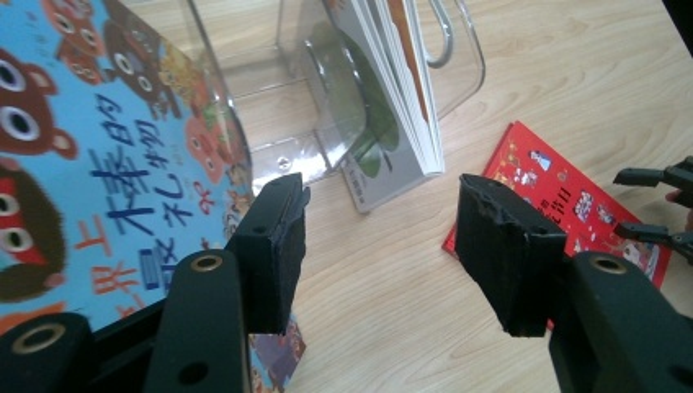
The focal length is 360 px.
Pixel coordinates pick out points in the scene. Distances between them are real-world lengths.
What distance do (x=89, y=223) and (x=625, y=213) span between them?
50.8 cm

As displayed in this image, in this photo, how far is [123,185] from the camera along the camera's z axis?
0.508 feet

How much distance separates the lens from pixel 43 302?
0.102 metres

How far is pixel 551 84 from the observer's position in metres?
0.440

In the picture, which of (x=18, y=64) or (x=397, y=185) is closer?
(x=18, y=64)

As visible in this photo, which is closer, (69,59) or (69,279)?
(69,279)

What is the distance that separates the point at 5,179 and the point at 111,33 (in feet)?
0.415

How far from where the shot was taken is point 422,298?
1.109 feet

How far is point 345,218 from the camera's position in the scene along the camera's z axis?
1.100 feet

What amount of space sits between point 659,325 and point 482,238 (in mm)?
39

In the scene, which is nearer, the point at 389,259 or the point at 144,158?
the point at 144,158

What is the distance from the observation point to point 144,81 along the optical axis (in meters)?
0.210

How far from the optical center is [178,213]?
19.0cm

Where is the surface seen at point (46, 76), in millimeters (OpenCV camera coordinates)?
(-116, -46, 136)

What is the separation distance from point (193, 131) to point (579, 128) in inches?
17.30

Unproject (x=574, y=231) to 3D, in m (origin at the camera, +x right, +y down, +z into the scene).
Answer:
(0.250, 0.039, 0.387)

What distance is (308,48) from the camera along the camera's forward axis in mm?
299
